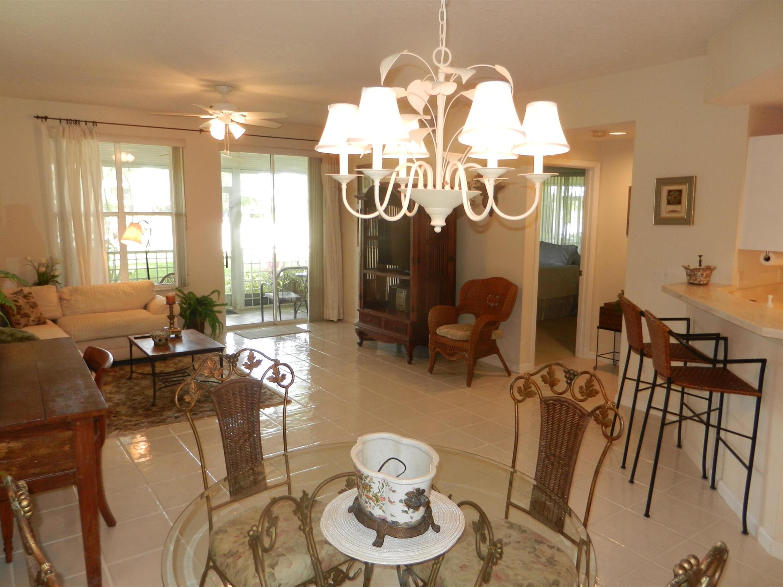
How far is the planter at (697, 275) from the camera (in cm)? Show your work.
Opposite edges: (683, 268), (715, 267)
Real size ≈ 22.8 cm
Size in pixels = √((715 − 683)² + (268 − 267)²) = 32 px
Focal length ≈ 570 px
Depth = focal length × real size ÷ size in pixels = 570 × 22.8 ÷ 32 = 406.1 cm
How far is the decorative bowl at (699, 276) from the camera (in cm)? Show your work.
Opposite edges: (683, 268), (715, 267)
Real size ≈ 22.7 cm
Size in pixels = √((715 − 683)² + (268 − 267)²) = 32 px
Depth = focal length × real size ÷ size in pixels = 570 × 22.7 ÷ 32 = 404.3 cm
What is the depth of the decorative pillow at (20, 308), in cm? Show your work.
Opposite edges: (19, 289), (37, 325)
Real size ≈ 37.3 cm
Size in pixels = √((37 − 19)² + (325 − 289)²) = 40 px
Depth = focal length × real size ÷ size in pixels = 570 × 37.3 ÷ 40 = 531.5 cm
